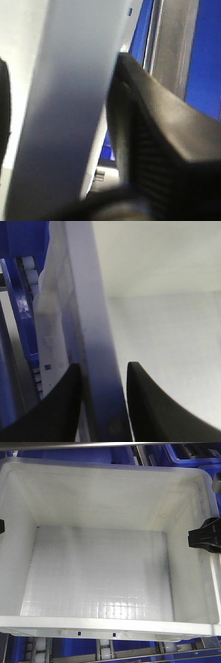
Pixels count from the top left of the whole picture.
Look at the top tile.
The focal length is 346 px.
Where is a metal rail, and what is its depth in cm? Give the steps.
Position in the image: (176, 11)
Endpoints: (154, 2), (197, 8)
Apparent span = sqrt((197 - 154)^2 + (8 - 2)^2) = 43 px
True span ≈ 3.7 cm
Depth = focal length * true span / apparent span = 346 * 3.7 / 43 = 29.8 cm
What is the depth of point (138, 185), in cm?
8.6
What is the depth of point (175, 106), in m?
0.084
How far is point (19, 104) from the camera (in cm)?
28.6
